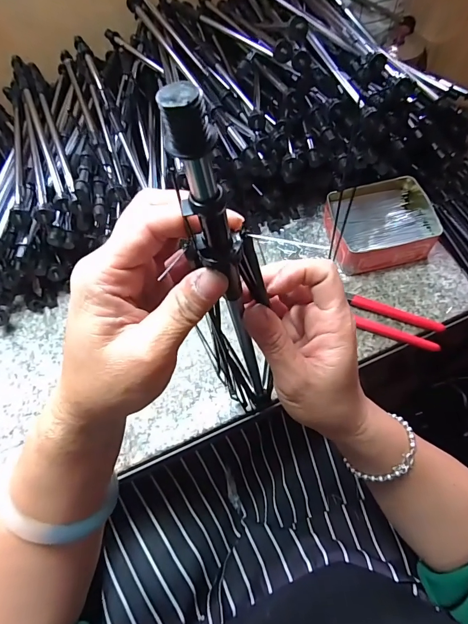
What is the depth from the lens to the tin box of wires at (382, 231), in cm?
46.6
